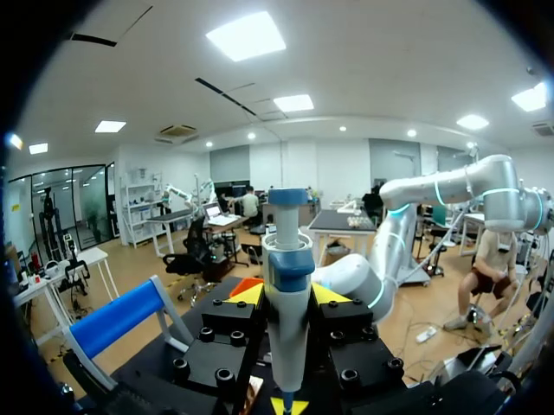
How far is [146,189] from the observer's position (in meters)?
3.741

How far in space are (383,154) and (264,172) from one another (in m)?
3.643

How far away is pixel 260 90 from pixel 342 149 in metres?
3.257

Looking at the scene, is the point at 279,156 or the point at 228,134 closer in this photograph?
the point at 228,134

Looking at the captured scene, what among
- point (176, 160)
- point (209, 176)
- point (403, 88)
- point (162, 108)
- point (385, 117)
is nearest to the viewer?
point (403, 88)

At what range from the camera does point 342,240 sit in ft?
11.239

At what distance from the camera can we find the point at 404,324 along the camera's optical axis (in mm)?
1226

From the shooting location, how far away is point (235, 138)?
15.065ft

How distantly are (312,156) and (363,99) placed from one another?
2614 millimetres

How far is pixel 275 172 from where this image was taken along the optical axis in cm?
540.6

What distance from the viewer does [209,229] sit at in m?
1.972

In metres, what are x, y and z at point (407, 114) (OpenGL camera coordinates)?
(2.386, 2.021, -2.634)

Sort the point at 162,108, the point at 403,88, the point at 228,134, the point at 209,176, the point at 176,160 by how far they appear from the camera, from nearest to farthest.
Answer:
1. the point at 403,88
2. the point at 162,108
3. the point at 228,134
4. the point at 176,160
5. the point at 209,176

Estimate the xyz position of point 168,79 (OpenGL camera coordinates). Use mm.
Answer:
(-1414, 1641, -1387)

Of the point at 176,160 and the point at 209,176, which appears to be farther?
the point at 209,176

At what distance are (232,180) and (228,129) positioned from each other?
2131 mm

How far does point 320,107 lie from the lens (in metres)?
2.972

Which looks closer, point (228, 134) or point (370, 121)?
point (370, 121)

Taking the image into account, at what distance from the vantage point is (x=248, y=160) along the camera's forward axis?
18.053ft

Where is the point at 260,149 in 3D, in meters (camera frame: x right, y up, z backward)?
(-0.812, 2.086, -5.375)

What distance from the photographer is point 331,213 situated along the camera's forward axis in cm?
266.1

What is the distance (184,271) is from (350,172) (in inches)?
184.70

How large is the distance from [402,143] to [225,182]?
576.3 cm
